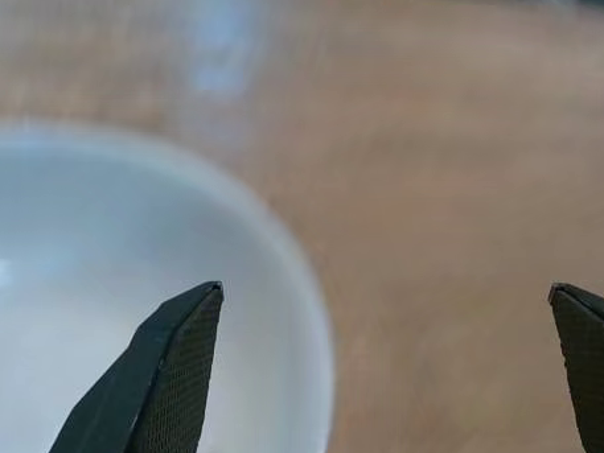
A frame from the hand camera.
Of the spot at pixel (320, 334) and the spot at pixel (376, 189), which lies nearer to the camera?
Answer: The spot at pixel (320, 334).
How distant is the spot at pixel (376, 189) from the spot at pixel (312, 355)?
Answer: I get 111 millimetres.
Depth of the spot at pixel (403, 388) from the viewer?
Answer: The camera is 160 millimetres from the spot at pixel (403, 388).
